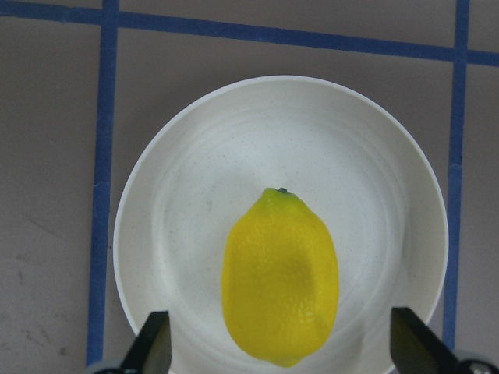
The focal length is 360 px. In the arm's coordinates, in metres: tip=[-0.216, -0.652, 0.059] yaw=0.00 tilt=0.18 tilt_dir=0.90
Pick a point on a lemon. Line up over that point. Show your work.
Lemon: pixel (281, 280)
Where the gripper would land: (274, 311)
Error right in the image ~ 0.004 m
Error up in the image ~ 0.014 m
Image right, in the arm's axes = (cos(yaw), sin(yaw)) = (cos(0.00), sin(0.00)) = (1.000, 0.000)
Image up, in the arm's axes = (-sin(yaw), cos(yaw)) = (0.000, 1.000)
Move = error right * image right + error up * image up = 0.004 * (1.000, 0.000) + 0.014 * (0.000, 1.000) = (0.004, 0.014) m
Goal = tip + move = (-0.216, -0.652) + (0.004, 0.014) = (-0.212, -0.638) m
Distance to move = sqrt(0.004**2 + 0.014**2) = 0.015 m
Lined up to begin with (within 0.02 m)? 0.015 < 0.02, so yes
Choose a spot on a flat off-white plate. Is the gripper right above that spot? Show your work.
Flat off-white plate: pixel (195, 156)
Where the gripper would land: (274, 311)
Error right in the image ~ -0.037 m
Error up in the image ~ 0.079 m
Image right, in the arm's axes = (cos(yaw), sin(yaw)) = (cos(0.00), sin(0.00)) = (1.000, 0.000)
Image up, in the arm's axes = (-sin(yaw), cos(yaw)) = (0.000, 1.000)
Move = error right * image right + error up * image up = -0.037 * (1.000, 0.000) + 0.079 * (0.000, 1.000) = (-0.037, 0.079) m
Goal = tip + move = (-0.216, -0.652) + (-0.037, 0.079) = (-0.253, -0.573) m
Distance to move = sqrt((-0.037)**2 + 0.079**2) = 0.087 m
Lined up (within 0.02 m)? 0.087 >= 0.02, so no
